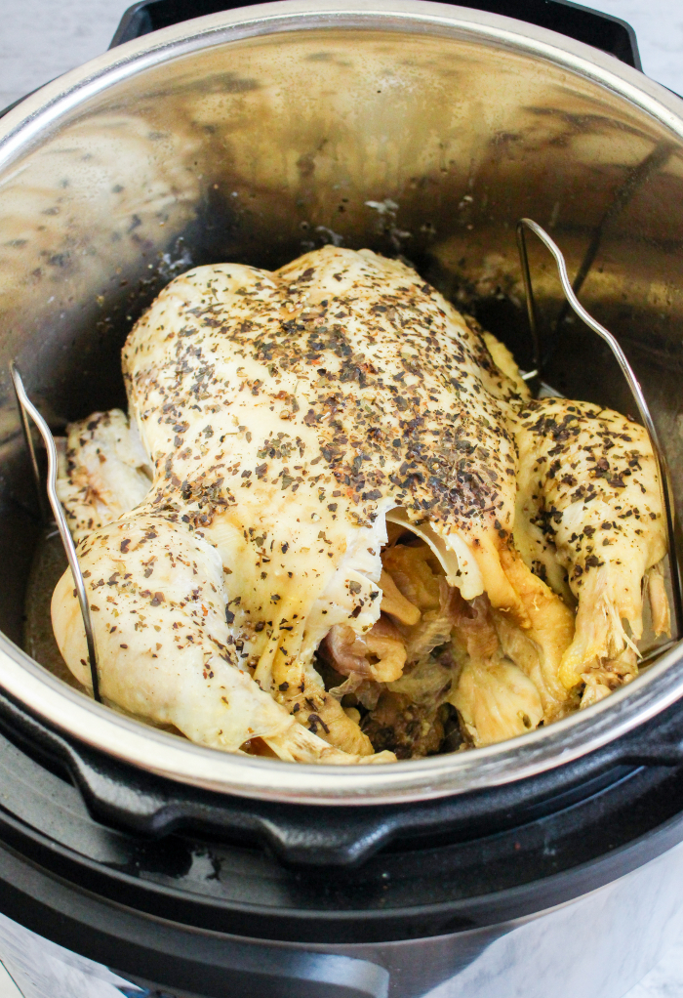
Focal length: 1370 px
Operator: What would a ruler say the trivet wire handle located at (624,371) is, lengthwise?
A) 2.9 in
B) 1.5 in
C) 5.6 in
Robot: C
Operator: For this image, determine the depth of the trivet wire handle located at (624,371).
A) 17.3 in
B) 9.1 in
Robot: A
